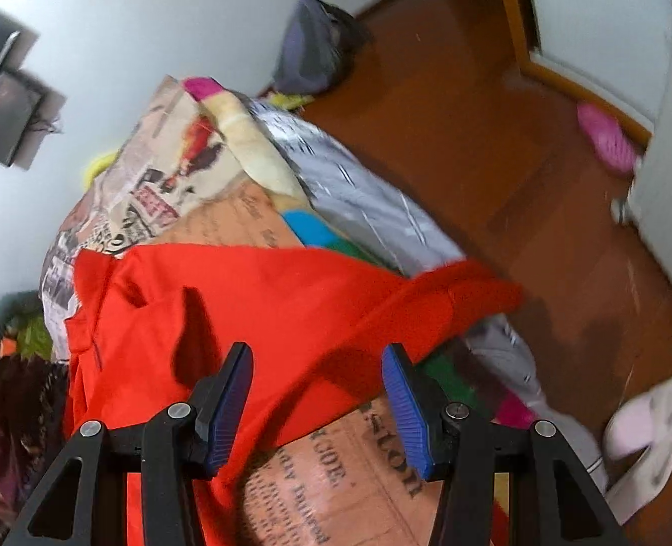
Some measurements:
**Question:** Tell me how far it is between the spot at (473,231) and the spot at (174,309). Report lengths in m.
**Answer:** 0.672 meters.

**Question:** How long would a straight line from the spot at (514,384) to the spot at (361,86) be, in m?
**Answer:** 1.186 meters.

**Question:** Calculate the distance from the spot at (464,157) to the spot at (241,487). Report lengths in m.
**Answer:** 0.867 meters.

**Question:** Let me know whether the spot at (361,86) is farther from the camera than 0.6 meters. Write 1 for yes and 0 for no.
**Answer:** 1

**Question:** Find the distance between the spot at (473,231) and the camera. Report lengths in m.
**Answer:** 0.693 meters.

